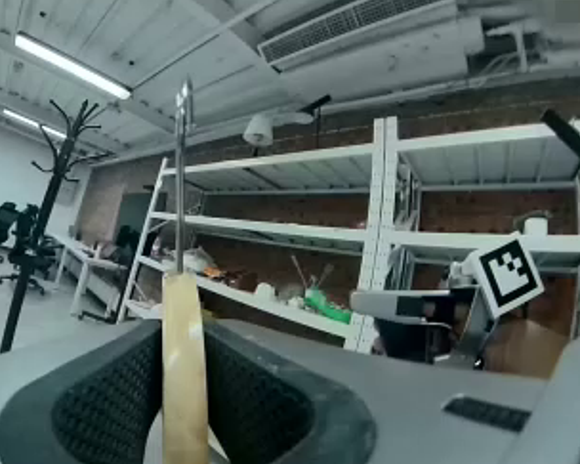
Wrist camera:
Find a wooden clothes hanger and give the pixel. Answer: not in view
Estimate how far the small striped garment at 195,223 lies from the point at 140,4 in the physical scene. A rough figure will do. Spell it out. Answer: no small striped garment in view
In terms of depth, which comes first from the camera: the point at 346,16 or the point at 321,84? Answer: the point at 346,16
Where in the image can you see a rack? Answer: 46,210
